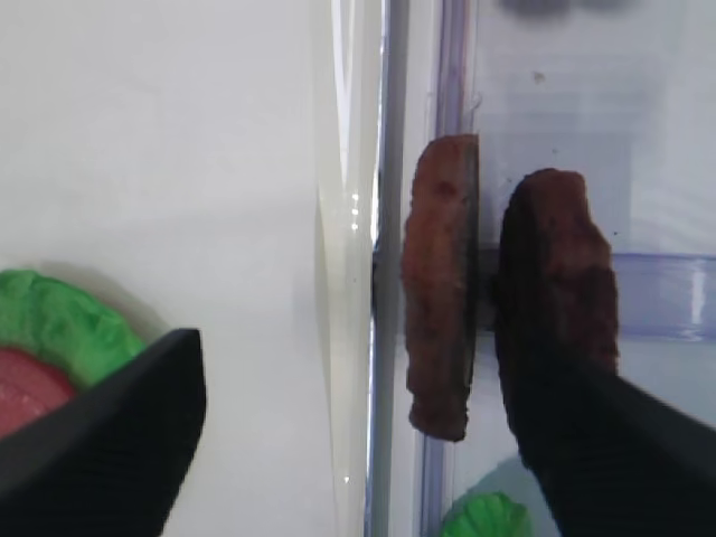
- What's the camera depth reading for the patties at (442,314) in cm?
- Estimated at 13.4 cm.
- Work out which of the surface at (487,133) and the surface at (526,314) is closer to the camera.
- It's the surface at (526,314).
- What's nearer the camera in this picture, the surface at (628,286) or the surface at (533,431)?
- The surface at (533,431), by the look of it.
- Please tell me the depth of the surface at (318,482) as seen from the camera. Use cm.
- Its depth is about 23.6 cm.
